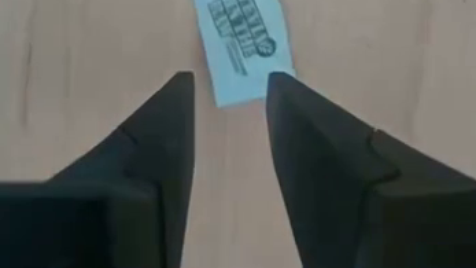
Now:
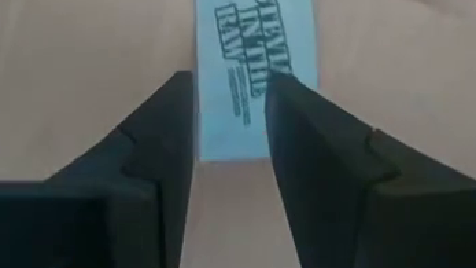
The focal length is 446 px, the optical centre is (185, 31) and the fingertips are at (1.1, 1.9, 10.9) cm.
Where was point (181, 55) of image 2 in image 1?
[190, 39]
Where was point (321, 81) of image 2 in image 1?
[290, 37]
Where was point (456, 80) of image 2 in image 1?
[388, 18]
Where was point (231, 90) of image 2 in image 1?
[229, 56]
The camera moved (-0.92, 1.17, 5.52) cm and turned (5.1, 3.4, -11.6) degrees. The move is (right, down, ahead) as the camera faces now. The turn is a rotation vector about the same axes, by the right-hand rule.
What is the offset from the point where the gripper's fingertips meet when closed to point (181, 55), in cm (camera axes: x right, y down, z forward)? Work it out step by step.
In image 1: (190, 39)
Lens distortion: small
Corrected for the turn = (190, 39) rotated by (-5.1, -3.4, 11.6) degrees = (158, 77)
Parallax in x = 158 - 181 = -23 px
Pixels from centre = 158 - 185 = -27 px
Depth = (focal length * move right - pixels from centre * move ahead) / parallax = (446 * (-0.92) - (-27) * 5.52) / (-23) = (-410.32 - (-149.04)) / (-23) = -261.28 / (-23) = 11.4 cm
Right of the camera = (x - centre x) * depth / focal length = (181 - 185) * 11.4 / 446 = -0.1 cm
Down from the camera = (y - centre y) * depth / focal length = (55 - 31) * 11.4 / 446 = 0.6 cm
Offset = (right, down, depth) - fingertips = (-0.1, 0.6, 11.4) - (1.1, 1.9, 10.9) = (-1.2, -1.3, 0.5) cm
Between the fingers? maybe
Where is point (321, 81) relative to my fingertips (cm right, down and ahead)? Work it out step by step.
In image 1: (290, 37)
Lens distortion: small
Corrected for the turn = (290, 37) rotated by (-5.1, -3.4, 11.6) degrees = (256, 95)
Parallax in x = 256 - 321 = -65 px
Pixels from centre = 256 - 185 = 71 px
Depth = (focal length * move right - pixels from centre * move ahead) / parallax = (446 * (-0.92) - 71 * 5.52) / (-65) = (-410.32 - 391.92) / (-65) = -802.24 / (-65) = 12.3 cm
Right of the camera = (x - centre x) * depth / focal length = (321 - 185) * 12.3 / 446 = 3.8 cm
Down from the camera = (y - centre y) * depth / focal length = (81 - 31) * 12.3 / 446 = 1.4 cm
Offset = (right, down, depth) - fingertips = (3.8, 1.4, 12.3) - (1.1, 1.9, 10.9) = (2.7, -0.5, 1.4) cm
Between the fingers? maybe
